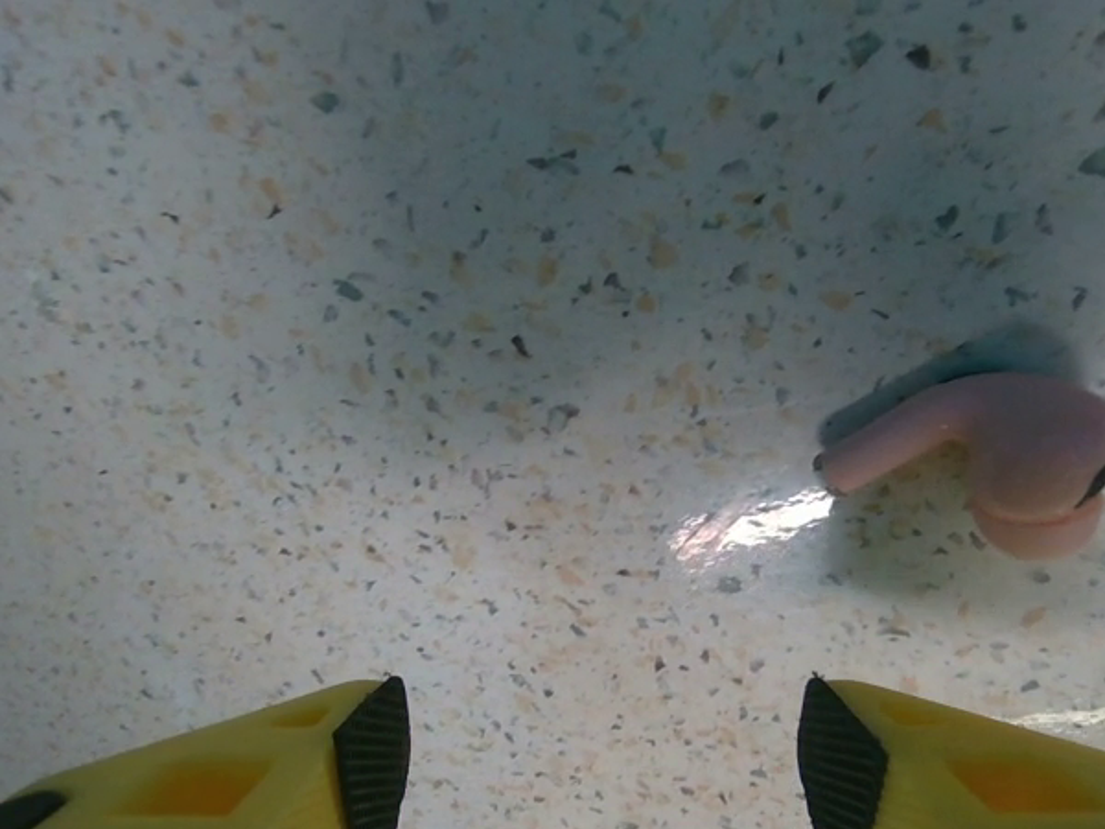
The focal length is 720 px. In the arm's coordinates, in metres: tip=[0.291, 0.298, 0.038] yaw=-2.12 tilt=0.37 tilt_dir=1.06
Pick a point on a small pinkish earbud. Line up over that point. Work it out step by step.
Small pinkish earbud: at (1045, 443)
Going straight down, the gripper lands at: (664, 589)
Error right in the picture ≈ 0.046 m
Error up in the picture ≈ 0.036 m
Picture right, in the arm's axes = (cos(yaw), sin(yaw)) = (cos(-2.12), sin(-2.12)) = (-0.522, -0.853)
Picture up, in the arm's axes = (-sin(yaw), cos(yaw)) = (0.853, -0.522)
Move = error right × picture right + error up × picture up = 0.046 × (-0.522, -0.853) + 0.036 × (0.853, -0.522) = (0.007, -0.058) m
Goal = tip + move = (0.291, 0.298) + (0.007, -0.058) = (0.298, 0.240) m
Length of the move = √(0.007² + (-0.058)²) = 0.058 m
Lined up already (within 0.02 m)? 0.058 ≥ 0.02, so no
